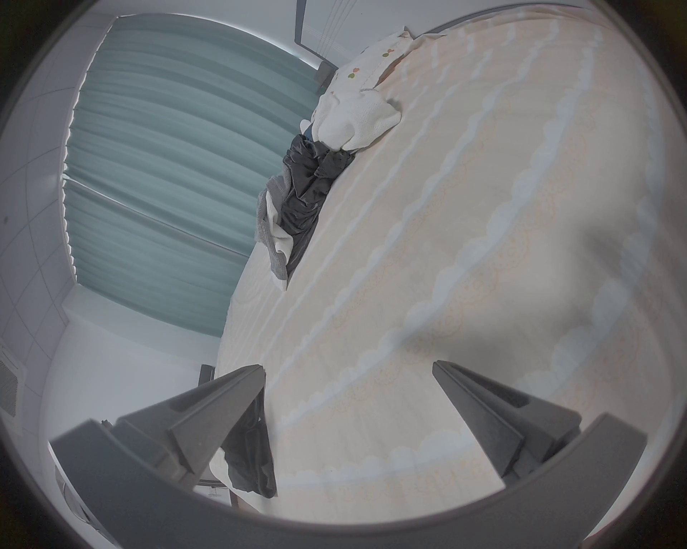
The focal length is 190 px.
<question>The point at x=287, y=209 and the point at x=214, y=243: which of them is farther from the lens?</question>
<answer>point at x=214, y=243</answer>
<question>How far back from the lens is the point at x=402, y=410 in m? Leave out the unit.</question>
<answer>0.103</answer>
<question>Please tell me the depth of the point at x=275, y=371 as seen from the camera. Use m. Leave out the unit.</question>
<answer>0.279</answer>
